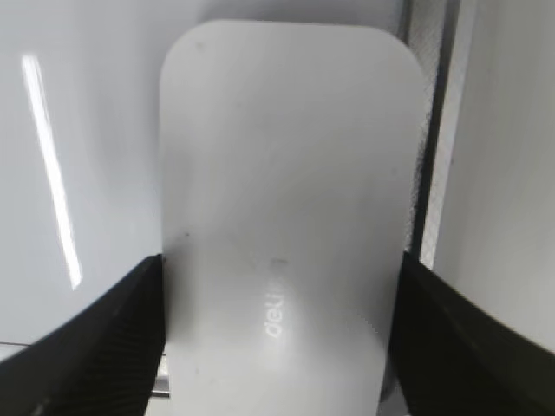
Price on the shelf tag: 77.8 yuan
distance camera the point at (x=301, y=109) ~0.098 m
the point at (x=139, y=77) vs the point at (x=395, y=78), which is further away the point at (x=139, y=77)
Is the point at (x=272, y=373) farther from the camera than the point at (x=362, y=80), or is it the other way around? the point at (x=272, y=373)
How much is the distance from the point at (x=362, y=80) to the eraser near (x=286, y=225)? ~0.039 m
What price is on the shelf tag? 77.8 yuan
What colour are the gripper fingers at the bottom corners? They are black.
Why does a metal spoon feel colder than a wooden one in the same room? Metal conducts heat away from your hand faster than wood does.
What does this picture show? It shows a close-up of a rounded rectangular object with a brand name on it, between two gripper fingers.
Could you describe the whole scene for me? A smooth, rounded rectangular object marked "deli" fills the middle of the view, in front of a pale, glossy surface with a bright streak of reflected light. Dark, blurry gripper fingers reach in from the lower left and lower right. A strip with a dark line beside it runs down the right side.
